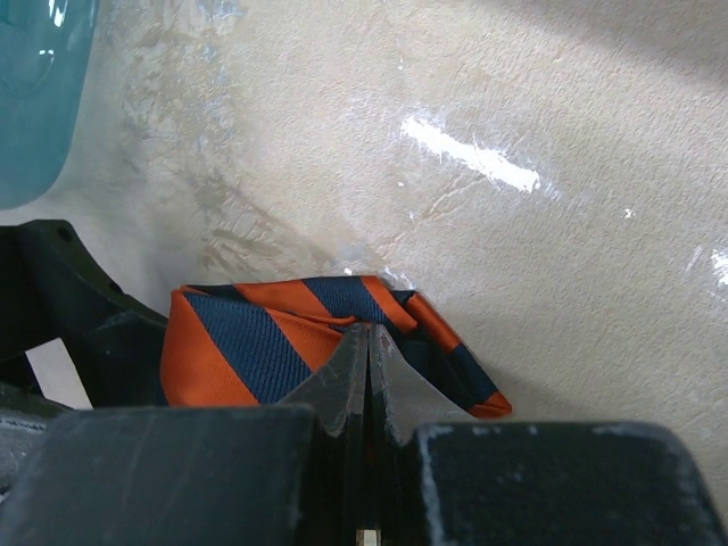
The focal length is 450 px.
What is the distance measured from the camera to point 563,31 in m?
0.130

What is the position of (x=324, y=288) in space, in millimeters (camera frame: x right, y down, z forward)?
(-17, 3, 160)

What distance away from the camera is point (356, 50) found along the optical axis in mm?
165

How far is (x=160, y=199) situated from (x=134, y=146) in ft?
0.118

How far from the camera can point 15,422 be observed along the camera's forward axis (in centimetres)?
10.4

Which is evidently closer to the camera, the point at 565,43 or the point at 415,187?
the point at 565,43

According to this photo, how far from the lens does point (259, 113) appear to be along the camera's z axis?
0.190 meters

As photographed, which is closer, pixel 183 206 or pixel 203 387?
pixel 203 387

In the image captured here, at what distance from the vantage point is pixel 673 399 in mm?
121

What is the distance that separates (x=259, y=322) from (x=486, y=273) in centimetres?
7.7

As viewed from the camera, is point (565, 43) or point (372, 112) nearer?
point (565, 43)

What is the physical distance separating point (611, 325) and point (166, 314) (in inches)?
7.85

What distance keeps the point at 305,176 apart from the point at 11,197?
204mm

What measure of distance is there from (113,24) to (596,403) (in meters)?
0.290

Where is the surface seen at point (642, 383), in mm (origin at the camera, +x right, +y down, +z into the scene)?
(76, 29, 125)

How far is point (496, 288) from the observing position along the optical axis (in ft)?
0.472

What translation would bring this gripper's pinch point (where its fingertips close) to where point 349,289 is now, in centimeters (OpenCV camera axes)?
(-0.7, -1.5, 0.9)

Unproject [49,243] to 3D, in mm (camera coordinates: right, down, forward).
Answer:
(-131, -15, 179)

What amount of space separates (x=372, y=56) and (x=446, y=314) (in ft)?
0.318

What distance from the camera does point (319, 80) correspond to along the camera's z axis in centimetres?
17.4

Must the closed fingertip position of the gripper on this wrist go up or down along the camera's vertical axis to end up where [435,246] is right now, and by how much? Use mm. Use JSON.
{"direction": "up", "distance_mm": 29}

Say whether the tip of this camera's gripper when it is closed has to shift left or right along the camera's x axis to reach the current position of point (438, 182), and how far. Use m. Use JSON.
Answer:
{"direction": "right", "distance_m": 0.024}

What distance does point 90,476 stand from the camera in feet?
0.100

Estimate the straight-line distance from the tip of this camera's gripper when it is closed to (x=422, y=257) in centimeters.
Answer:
3.2

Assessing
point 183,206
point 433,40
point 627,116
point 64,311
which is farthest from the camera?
point 183,206

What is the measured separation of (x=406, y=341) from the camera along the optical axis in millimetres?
152

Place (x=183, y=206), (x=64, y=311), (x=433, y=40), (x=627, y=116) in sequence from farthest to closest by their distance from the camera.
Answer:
1. (x=183, y=206)
2. (x=64, y=311)
3. (x=433, y=40)
4. (x=627, y=116)
